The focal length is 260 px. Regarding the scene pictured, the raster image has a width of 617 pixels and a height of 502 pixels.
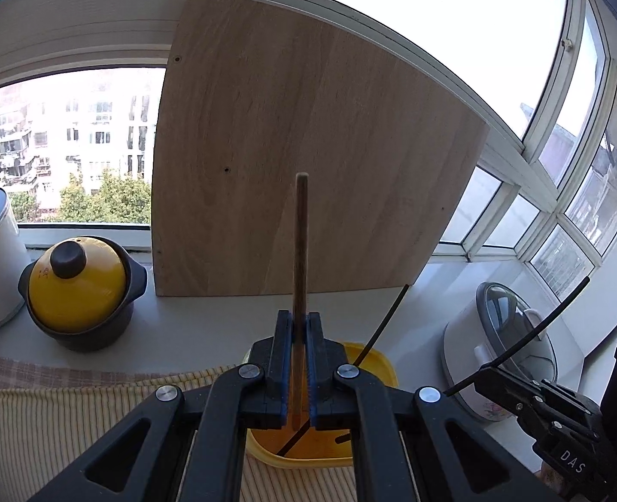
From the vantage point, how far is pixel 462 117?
35.3 cm

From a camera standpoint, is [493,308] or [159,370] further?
[493,308]

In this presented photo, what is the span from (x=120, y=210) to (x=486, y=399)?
0.691 metres

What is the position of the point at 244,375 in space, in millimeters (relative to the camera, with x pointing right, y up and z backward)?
(-20, -39, -76)

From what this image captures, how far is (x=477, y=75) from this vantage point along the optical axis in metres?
0.394

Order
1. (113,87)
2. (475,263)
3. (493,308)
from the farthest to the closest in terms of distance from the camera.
1. (475,263)
2. (493,308)
3. (113,87)

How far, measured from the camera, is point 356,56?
0.243 meters

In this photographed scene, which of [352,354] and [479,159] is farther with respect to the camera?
[479,159]

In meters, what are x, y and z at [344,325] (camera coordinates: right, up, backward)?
(0.061, -0.127, -0.436)

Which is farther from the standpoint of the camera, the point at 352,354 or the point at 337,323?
the point at 337,323

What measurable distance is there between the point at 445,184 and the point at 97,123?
584 mm

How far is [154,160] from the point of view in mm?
235

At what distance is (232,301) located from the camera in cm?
39.3

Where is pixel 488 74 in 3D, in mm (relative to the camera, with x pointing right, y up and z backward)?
(420, 402, -398)

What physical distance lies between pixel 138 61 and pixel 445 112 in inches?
17.21

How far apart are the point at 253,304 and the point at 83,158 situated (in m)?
0.364

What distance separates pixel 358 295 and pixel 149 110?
0.481 meters

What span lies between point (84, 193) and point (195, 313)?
0.279 meters

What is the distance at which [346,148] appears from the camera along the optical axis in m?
0.319

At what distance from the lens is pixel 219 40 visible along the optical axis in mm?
182

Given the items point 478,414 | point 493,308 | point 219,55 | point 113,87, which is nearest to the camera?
point 219,55

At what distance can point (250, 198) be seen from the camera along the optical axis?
0.311m

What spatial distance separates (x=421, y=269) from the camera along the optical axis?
57.0cm
